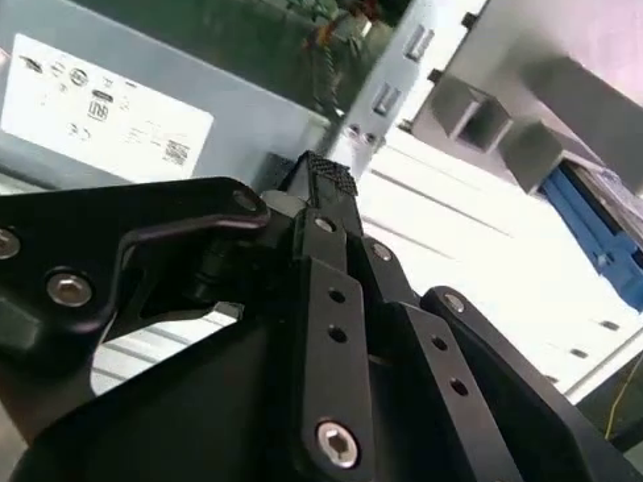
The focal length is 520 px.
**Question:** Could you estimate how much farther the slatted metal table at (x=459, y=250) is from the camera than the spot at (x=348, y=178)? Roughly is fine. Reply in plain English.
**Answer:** Depth difference is 0.27 m.

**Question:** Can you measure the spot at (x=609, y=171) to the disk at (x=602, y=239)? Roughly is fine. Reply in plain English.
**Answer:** Close to 0.10 m.

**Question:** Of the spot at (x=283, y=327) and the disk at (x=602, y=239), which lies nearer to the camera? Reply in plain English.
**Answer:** the spot at (x=283, y=327)

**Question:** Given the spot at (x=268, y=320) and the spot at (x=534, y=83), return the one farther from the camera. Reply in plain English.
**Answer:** The spot at (x=534, y=83) is further away.

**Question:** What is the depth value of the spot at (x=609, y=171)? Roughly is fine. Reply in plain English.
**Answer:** Close to 0.36 m.

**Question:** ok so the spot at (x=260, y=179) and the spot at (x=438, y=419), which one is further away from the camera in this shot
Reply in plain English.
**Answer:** The spot at (x=260, y=179), I'd say.

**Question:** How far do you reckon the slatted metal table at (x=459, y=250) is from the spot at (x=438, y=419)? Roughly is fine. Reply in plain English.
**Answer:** The distance is about 0.37 m.

